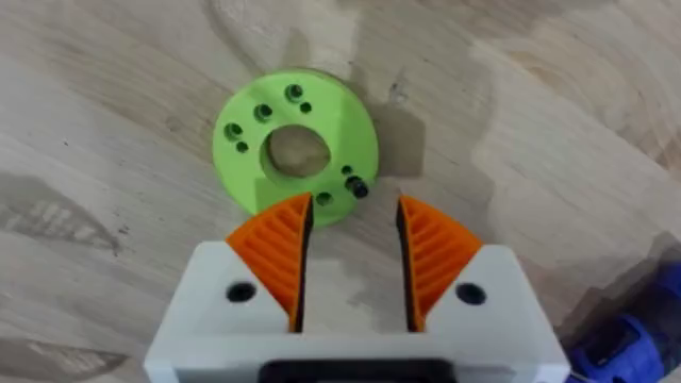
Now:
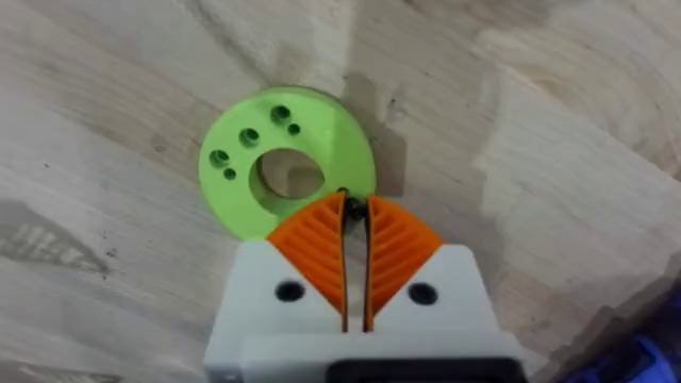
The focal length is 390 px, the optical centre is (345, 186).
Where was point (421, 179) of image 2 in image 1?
[420, 160]
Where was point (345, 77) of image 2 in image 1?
[350, 62]
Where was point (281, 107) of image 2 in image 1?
[290, 88]
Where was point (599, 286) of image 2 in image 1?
[588, 267]
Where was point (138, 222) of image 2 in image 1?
[151, 200]
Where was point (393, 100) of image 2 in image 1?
[394, 85]
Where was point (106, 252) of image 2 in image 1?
[119, 229]
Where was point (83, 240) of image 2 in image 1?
[97, 217]
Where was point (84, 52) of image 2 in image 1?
[107, 35]
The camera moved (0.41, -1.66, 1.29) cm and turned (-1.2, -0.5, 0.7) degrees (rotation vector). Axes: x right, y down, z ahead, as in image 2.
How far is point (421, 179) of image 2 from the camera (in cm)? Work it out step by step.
In image 1: (420, 160)
Lens distortion: small
With the camera's turn undone = (420, 160) rotated by (1.2, 0.5, -0.7) degrees = (423, 151)
Shift in y = 151 − 179 = -28 px
Pixels from centre = 151 − 186 = -35 px
Depth = (focal length × move down − pixels from centre × move ahead) / shift = (390 × (-1.66) − (-35) × 1.29) / (-28) = (-647.4 − (-45.15)) / (-28) = -602.25 / (-28) = 21.5 cm
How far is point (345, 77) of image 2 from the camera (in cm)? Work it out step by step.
In image 1: (350, 62)
Lens distortion: small
With the camera's turn undone = (350, 62) rotated by (1.2, 0.5, -0.7) degrees = (352, 53)
Shift in y = 53 − 77 = -24 px
Pixels from centre = 53 − 186 = -133 px
Depth = (focal length × move down − pixels from centre × move ahead) / shift = (390 × (-1.66) − (-133) × 1.29) / (-24) = (-647.4 − (-171.57)) / (-24) = -475.83 / (-24) = 19.8 cm
